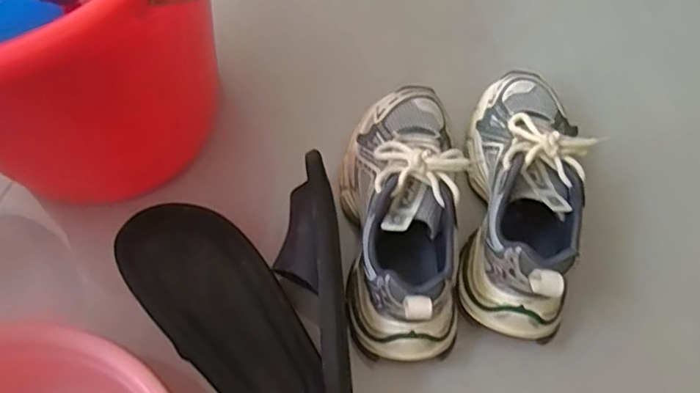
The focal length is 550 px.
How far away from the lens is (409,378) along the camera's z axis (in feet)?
1.92

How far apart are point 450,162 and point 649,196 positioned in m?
0.30

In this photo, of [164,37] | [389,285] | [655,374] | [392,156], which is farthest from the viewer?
[655,374]

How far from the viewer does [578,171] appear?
529mm

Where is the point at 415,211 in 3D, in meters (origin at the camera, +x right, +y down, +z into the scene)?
(0.062, 0.014, 0.520)

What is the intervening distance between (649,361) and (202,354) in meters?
0.48

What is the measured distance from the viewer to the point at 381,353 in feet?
1.72

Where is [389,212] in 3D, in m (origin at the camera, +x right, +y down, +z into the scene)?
(0.038, 0.016, 0.524)

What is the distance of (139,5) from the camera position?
0.36 meters

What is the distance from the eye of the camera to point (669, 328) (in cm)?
62.2

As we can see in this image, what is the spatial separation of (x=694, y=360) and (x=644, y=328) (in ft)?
0.19

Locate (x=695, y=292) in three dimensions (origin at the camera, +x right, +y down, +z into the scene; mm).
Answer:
(392, 109, 628)

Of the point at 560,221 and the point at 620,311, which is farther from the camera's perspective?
the point at 620,311

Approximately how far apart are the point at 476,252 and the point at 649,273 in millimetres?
231

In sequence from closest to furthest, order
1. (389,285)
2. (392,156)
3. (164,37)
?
(164,37) → (389,285) → (392,156)

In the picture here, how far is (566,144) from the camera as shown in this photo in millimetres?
533

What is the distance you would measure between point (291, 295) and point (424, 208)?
0.25 m

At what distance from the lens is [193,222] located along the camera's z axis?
0.52 meters

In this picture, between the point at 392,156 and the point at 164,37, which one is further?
the point at 392,156

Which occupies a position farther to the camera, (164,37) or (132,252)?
(132,252)

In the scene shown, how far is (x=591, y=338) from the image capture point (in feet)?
2.06

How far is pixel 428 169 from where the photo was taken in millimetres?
521

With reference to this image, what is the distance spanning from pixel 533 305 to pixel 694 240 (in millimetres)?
261
